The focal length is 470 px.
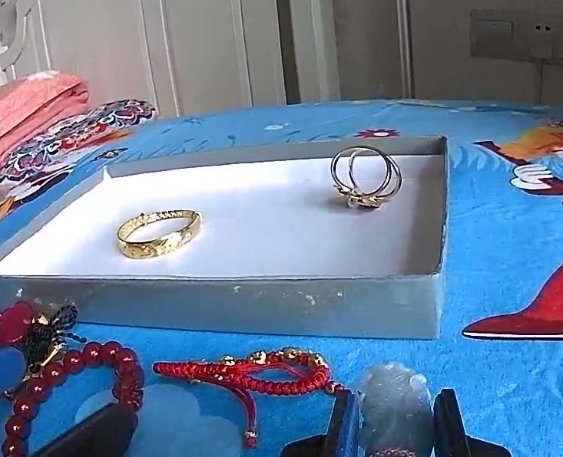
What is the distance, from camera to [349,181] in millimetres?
332

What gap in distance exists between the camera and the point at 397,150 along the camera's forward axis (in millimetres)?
323

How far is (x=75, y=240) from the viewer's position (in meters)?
0.348

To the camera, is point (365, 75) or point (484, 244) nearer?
point (484, 244)

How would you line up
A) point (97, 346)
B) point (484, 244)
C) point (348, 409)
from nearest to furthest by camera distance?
point (348, 409)
point (97, 346)
point (484, 244)

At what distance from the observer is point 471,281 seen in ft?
0.702

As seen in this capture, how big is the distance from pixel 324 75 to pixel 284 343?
78.4 cm

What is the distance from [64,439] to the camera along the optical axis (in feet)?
0.395

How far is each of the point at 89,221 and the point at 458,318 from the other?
0.973 ft

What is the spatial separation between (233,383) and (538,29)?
78.9cm

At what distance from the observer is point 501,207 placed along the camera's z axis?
27.6 cm

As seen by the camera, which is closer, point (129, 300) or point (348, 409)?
point (348, 409)

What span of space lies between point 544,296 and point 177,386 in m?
0.170

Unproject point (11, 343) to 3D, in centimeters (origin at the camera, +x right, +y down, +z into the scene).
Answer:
(-15.1, 5.4, 22.3)

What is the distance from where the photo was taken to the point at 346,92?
0.950 m

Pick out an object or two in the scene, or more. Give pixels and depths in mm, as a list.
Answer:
- grey tray [253, 301]: 199 mm

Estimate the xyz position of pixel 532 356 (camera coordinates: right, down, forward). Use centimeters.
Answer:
(9.8, 5.0, 16.2)

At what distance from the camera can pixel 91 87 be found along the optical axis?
1.345 metres
